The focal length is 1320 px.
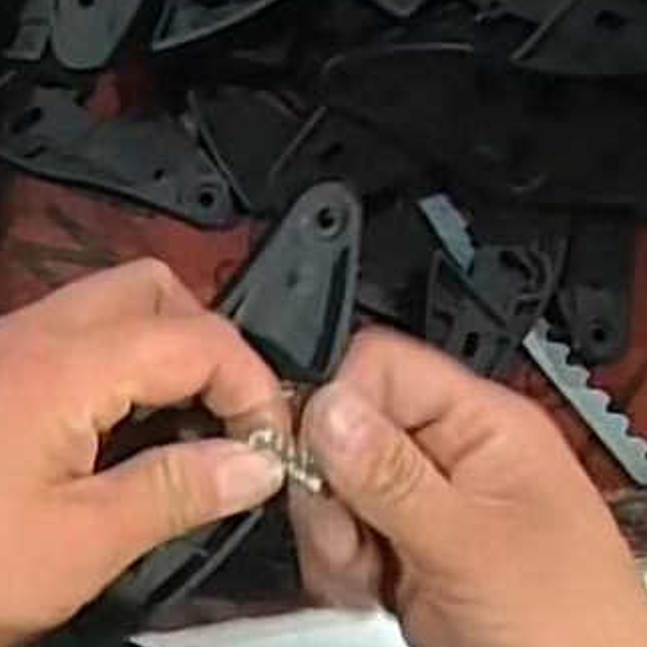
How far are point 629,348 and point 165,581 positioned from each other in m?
0.22

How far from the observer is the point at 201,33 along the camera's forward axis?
41.4 centimetres

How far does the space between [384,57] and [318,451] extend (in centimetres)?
15.8

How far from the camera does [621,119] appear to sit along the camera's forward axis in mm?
450

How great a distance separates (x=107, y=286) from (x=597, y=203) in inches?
7.97

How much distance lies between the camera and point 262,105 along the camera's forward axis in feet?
1.51

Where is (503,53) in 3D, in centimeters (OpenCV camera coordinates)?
(5.7, -8.7, 43.1)

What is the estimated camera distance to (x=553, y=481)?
0.33 metres

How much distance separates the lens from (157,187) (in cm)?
44.3

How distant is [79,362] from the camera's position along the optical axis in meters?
0.29

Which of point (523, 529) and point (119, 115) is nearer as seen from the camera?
point (523, 529)

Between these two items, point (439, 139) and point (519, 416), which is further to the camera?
point (439, 139)

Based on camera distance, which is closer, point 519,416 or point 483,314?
point 519,416

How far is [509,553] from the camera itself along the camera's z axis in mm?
315

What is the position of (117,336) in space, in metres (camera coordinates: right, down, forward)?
(-0.046, 0.003, 0.295)

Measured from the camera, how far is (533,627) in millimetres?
314

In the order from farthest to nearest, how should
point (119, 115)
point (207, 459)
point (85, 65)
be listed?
point (119, 115)
point (85, 65)
point (207, 459)

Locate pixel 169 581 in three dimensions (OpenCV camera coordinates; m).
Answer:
(-0.039, 0.066, 0.335)

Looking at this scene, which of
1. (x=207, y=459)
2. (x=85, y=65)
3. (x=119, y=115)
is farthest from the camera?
(x=119, y=115)

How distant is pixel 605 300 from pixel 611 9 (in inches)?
4.12

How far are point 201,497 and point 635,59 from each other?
0.21 meters

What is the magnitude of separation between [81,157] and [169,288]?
0.12m

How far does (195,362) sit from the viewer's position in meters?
0.30
